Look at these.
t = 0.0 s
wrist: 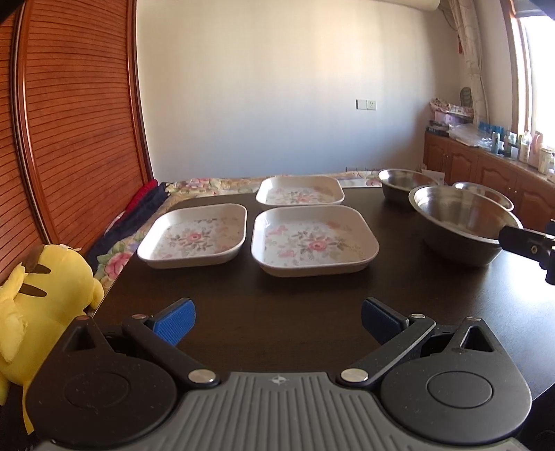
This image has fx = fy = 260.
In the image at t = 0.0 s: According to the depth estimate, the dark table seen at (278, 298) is 252 mm from the camera.
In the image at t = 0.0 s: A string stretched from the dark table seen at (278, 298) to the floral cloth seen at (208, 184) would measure 1258 mm.
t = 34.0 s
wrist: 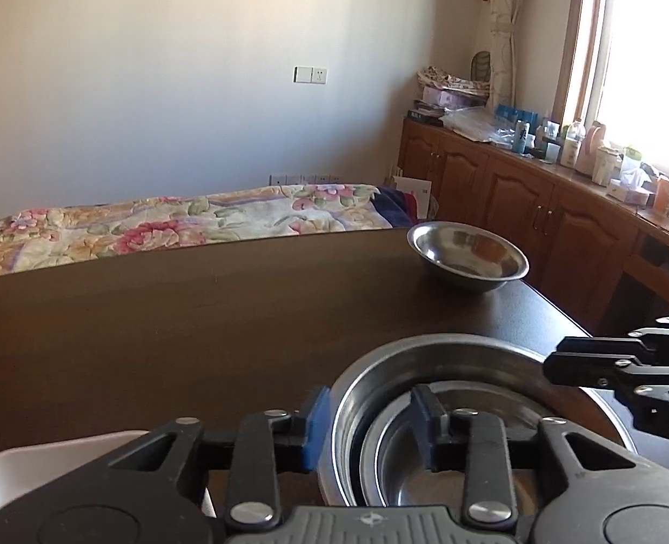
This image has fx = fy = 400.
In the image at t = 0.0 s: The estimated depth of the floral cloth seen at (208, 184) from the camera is 1386 mm.
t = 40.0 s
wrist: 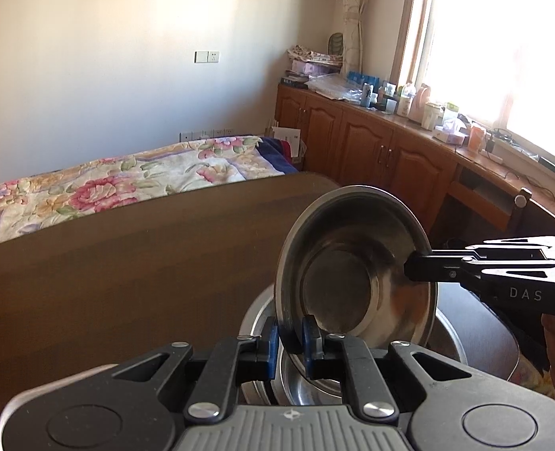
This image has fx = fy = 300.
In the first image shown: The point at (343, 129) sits 1953 mm from the camera.
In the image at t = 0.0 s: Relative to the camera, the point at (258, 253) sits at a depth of 307 mm.
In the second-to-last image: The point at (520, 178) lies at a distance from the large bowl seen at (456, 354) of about 1462 mm.
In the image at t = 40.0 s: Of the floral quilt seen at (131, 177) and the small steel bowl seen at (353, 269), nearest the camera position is the small steel bowl.
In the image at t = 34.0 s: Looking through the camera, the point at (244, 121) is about 1934 mm away.
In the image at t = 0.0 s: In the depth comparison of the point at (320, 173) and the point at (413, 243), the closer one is the point at (413, 243).
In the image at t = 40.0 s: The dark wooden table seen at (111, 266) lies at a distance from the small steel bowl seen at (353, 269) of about 258 mm.
